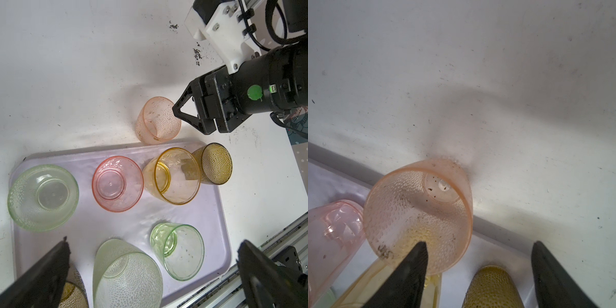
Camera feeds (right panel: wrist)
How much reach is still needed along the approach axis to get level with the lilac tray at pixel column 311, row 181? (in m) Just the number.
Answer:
0.097
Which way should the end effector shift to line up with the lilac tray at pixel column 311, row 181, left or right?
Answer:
left
